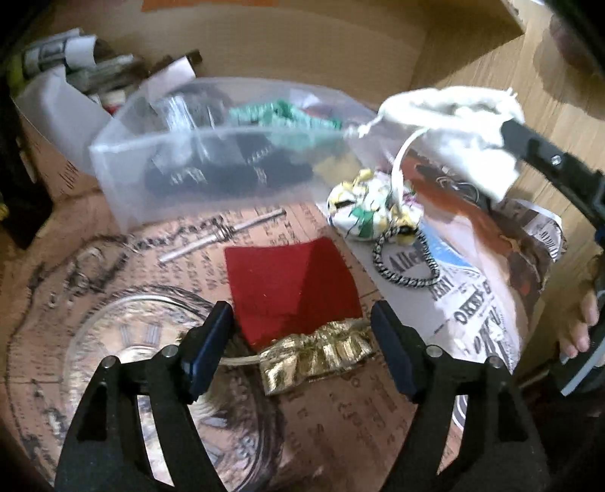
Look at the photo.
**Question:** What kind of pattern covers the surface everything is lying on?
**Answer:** Vintage clock and printed text

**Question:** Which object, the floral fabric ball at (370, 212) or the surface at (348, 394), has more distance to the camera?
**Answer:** The floral fabric ball at (370, 212), by depth.

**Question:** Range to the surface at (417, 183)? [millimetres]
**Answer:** Roughly 285 millimetres.

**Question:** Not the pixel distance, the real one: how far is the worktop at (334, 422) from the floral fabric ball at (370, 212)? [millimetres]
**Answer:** Straight line: 140 millimetres.

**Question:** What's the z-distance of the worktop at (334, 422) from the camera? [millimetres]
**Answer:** Depth: 92 millimetres.

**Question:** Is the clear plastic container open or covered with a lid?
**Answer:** Open, no lid

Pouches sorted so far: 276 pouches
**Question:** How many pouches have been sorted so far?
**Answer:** 276 pouches

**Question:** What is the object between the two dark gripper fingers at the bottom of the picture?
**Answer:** It is a small red fabric pouch with a shiny gold gathered top.

